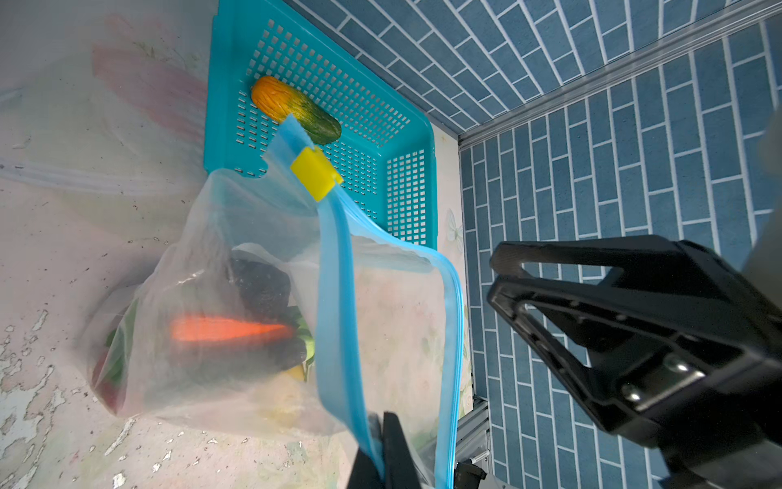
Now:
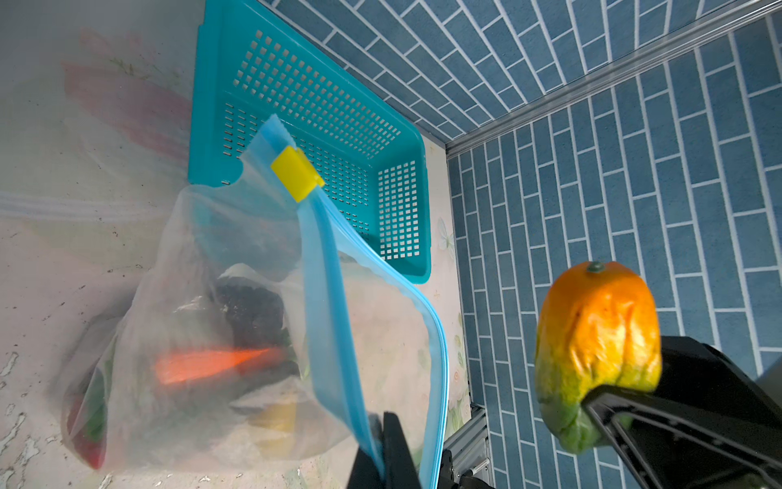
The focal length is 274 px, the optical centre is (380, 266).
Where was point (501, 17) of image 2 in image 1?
[517, 4]
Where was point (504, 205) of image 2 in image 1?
[515, 199]
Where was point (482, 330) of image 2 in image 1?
[487, 323]
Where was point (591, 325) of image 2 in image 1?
moved
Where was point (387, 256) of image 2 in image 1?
hidden
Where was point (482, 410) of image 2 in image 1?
[484, 402]
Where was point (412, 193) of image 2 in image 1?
[420, 182]
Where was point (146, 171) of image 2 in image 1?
[165, 150]
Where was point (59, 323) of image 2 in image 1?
[84, 286]
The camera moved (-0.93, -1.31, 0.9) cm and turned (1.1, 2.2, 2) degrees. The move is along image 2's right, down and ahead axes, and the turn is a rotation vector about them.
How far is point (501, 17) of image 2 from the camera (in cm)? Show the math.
In image 1: (517, 4)
Lens distortion: small, but non-square pixels can throw off triangulation
Estimated depth ≈ 45.7 cm
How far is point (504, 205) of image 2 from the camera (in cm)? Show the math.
In image 1: (515, 199)
Lens distortion: small
Without the rotation = (515, 199) rotated by (-1.1, -2.2, -2) degrees = (499, 201)
Parallax in x = 499 - 504 = -5 px, too small to triangulate
Estimated depth ≈ 75.8 cm
